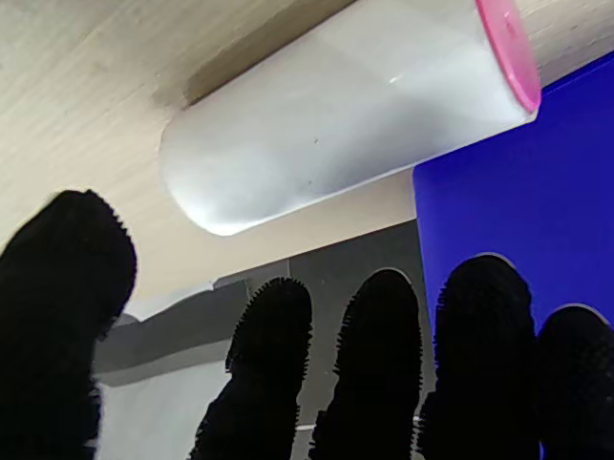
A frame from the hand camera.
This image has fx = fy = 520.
> State how much farther from the camera the surface at (522, 232) is than the surface at (109, 51).
A) 2.5 cm
B) 3.9 cm
C) 6.3 cm
D) 10.2 cm
C
> how far is it the surface at (441, 86) to the surface at (536, 148)
A) 11.1 cm
B) 7.0 cm
A
> Is the surface at (536, 148) less than 10 cm out from the lens?
A) No
B) Yes
A
> The surface at (454, 46) nearer to the lens than the surface at (59, 148)?
A) No
B) Yes
B
> What is the depth value of the surface at (396, 20)?
A) 11.4 cm
B) 17.4 cm
A
> What's the 3D distance the surface at (396, 20) to the surface at (109, 51)?
A) 7.8 cm
B) 16.7 cm
A
